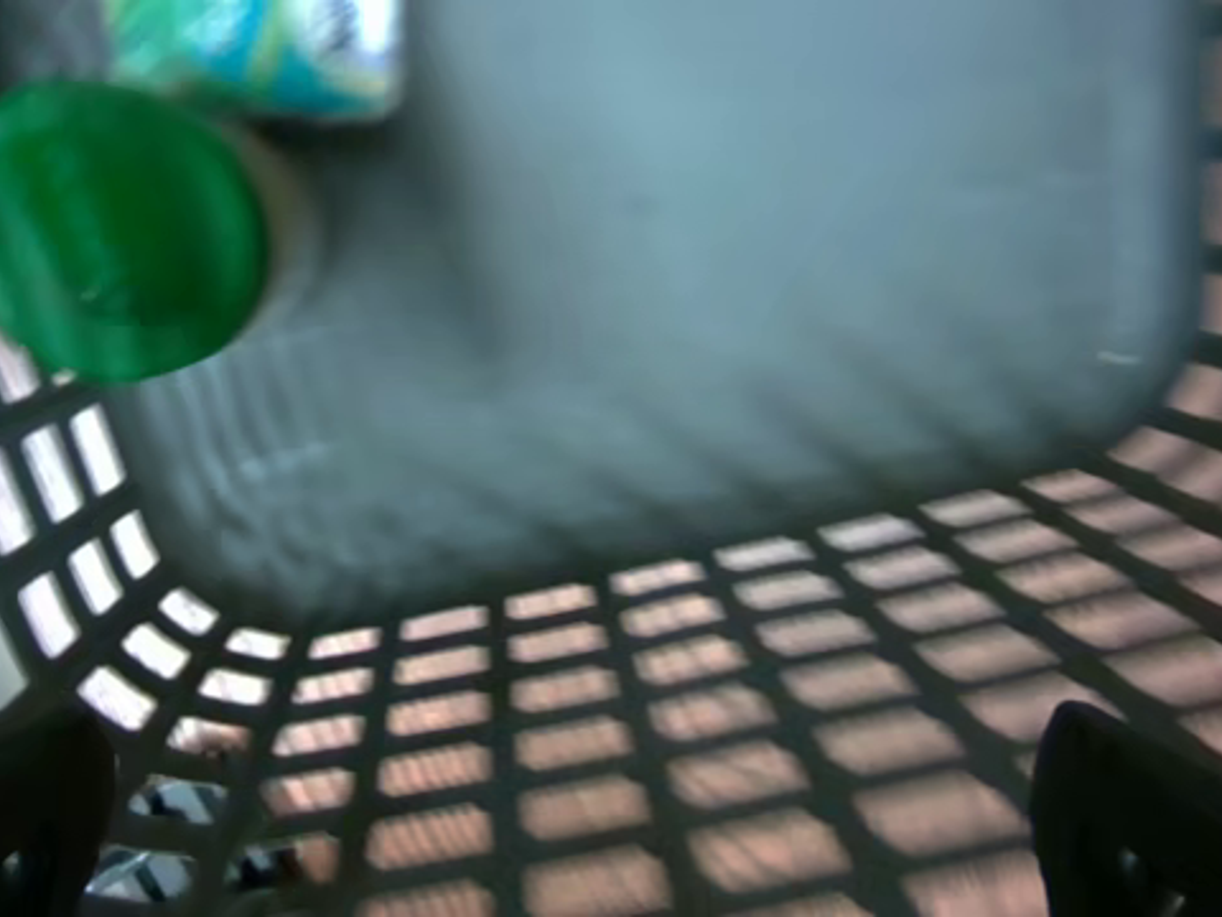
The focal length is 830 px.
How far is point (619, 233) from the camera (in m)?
0.268
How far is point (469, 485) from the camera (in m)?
0.287
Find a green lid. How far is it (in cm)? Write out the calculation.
Position in the image: (103, 220)
Edges: (2, 331), (205, 127)
Size in the image = √((205 - 2)² + (331 - 127)²) = 288 px
Physical size ≈ 6.5 cm
Distance = focal length × physical size / size in the image = 830 × 6.5 / 288 = 18.7 cm
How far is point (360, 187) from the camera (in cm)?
26.0
